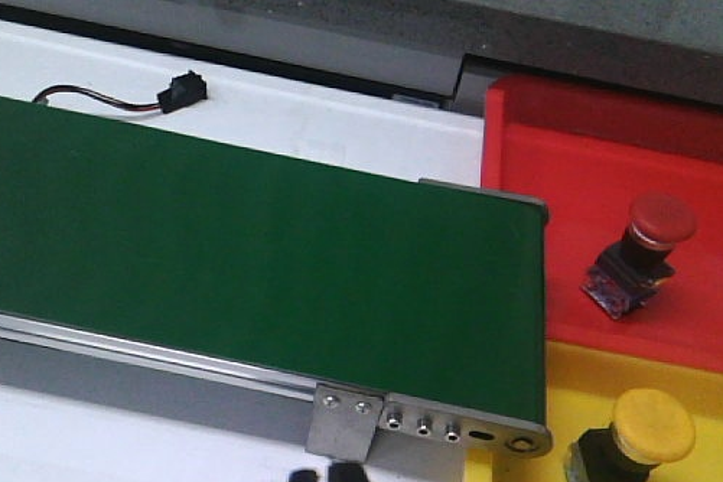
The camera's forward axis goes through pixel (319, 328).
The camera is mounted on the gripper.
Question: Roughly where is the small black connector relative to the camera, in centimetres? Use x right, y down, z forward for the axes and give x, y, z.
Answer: (-10.0, -18.2, 54.2)

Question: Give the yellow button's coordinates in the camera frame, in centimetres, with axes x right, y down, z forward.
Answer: (15.3, 4.5, 33.0)

